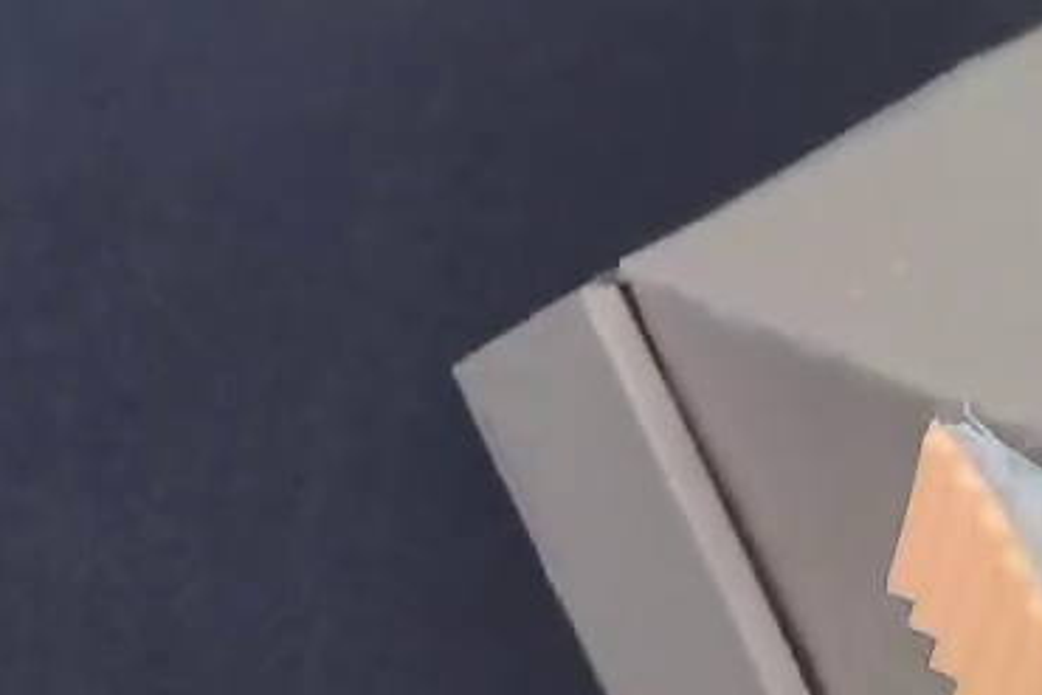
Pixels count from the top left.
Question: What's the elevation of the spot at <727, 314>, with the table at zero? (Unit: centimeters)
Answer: 11.2

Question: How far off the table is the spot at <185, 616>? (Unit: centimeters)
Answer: 0.0

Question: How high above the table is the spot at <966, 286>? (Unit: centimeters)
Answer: 13.8

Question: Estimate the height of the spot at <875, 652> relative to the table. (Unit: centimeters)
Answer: 11.4

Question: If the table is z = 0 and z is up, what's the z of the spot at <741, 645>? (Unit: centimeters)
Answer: 8.7

